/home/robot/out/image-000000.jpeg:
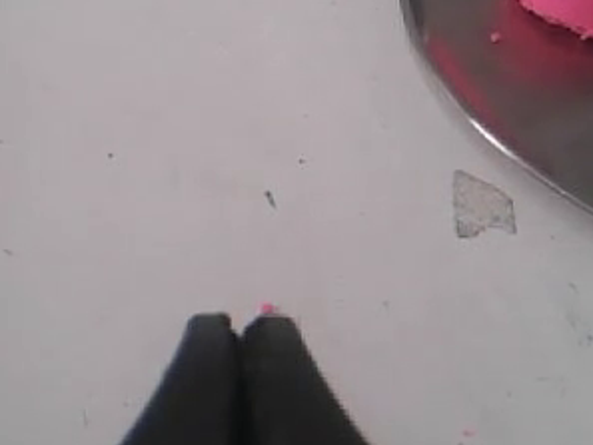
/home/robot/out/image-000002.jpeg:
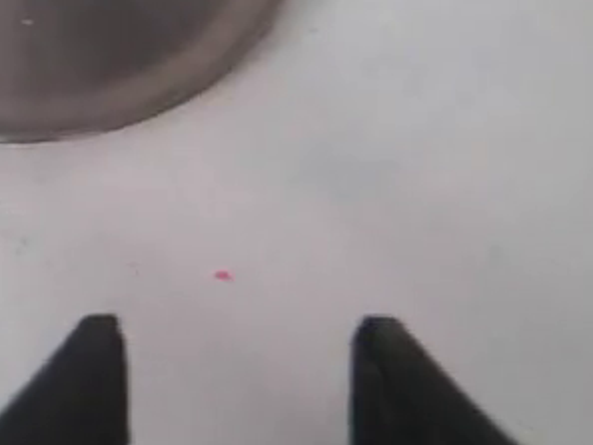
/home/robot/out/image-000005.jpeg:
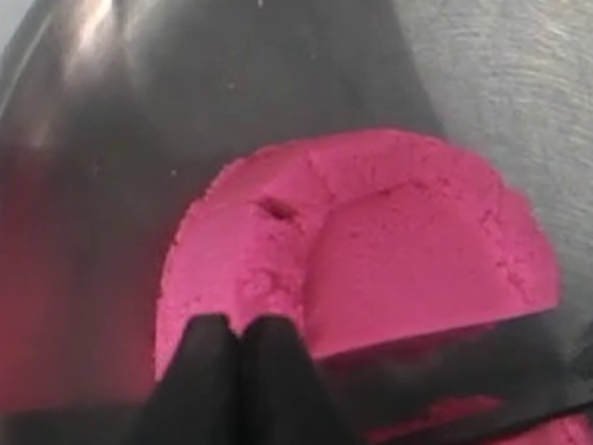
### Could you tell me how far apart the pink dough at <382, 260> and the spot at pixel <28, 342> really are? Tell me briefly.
Just about 0.060 metres.

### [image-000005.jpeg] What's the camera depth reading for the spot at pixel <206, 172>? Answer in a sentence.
That's 0.189 metres.

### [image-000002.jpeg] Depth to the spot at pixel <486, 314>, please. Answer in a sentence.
Its depth is about 0.398 metres.

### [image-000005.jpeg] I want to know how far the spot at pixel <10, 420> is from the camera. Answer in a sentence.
The spot at pixel <10, 420> sits about 0.159 metres away.

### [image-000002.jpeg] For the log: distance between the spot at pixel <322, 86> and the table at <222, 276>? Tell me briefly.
Best guess: 0.095 metres.

